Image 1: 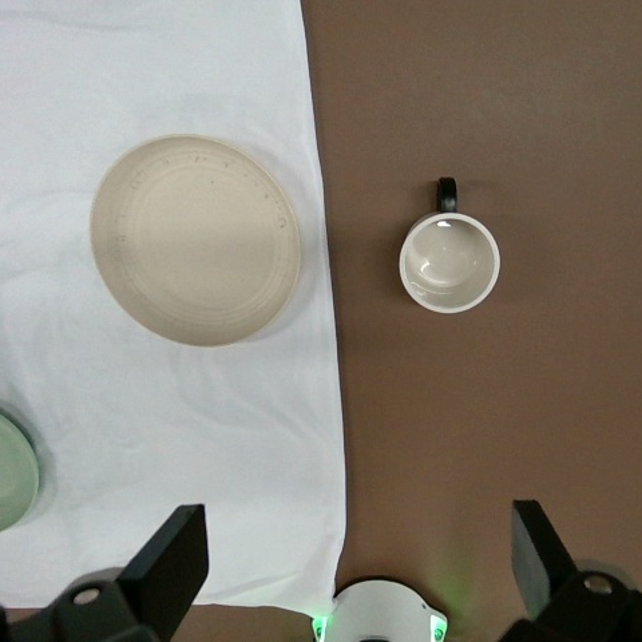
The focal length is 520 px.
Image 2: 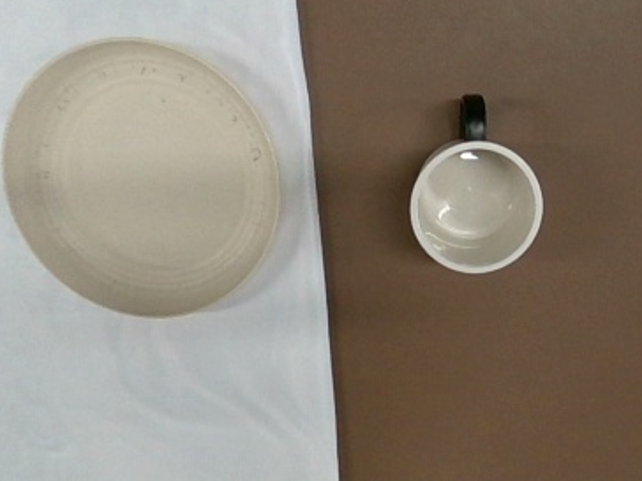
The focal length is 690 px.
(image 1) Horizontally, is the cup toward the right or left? right
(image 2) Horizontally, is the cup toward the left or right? right
